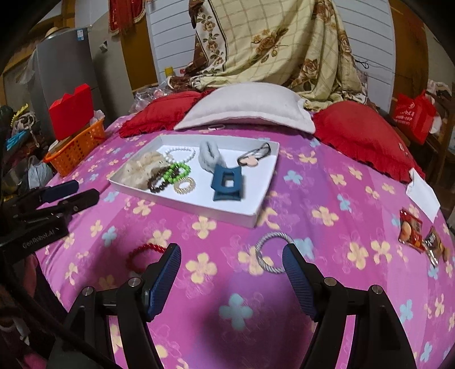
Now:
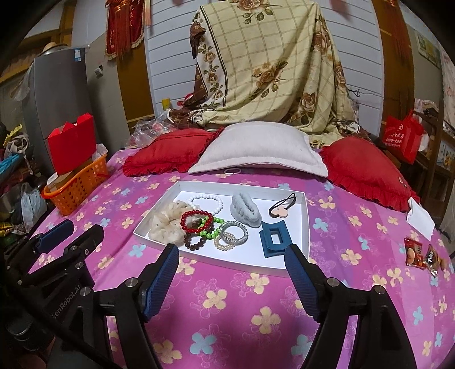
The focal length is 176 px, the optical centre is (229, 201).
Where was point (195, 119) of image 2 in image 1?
[194, 84]
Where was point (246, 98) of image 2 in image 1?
[246, 63]
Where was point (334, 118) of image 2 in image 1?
[339, 87]
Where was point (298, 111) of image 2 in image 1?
[299, 77]
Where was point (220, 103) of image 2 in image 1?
[220, 69]
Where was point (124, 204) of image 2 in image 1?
[112, 161]
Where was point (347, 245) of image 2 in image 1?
[323, 202]
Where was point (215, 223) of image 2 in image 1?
[181, 169]
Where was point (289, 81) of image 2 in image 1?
[288, 46]
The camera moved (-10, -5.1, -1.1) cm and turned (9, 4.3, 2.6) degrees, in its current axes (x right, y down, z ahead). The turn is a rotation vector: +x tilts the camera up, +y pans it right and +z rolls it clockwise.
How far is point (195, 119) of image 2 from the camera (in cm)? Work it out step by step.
Same point in image 1: (194, 84)
Lens distortion: too large to triangulate
Depth by eye ≈ 92.9 cm
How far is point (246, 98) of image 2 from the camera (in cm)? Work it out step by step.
Same point in image 1: (246, 63)
Lens distortion: too large to triangulate
Depth by eye ≈ 88.9 cm
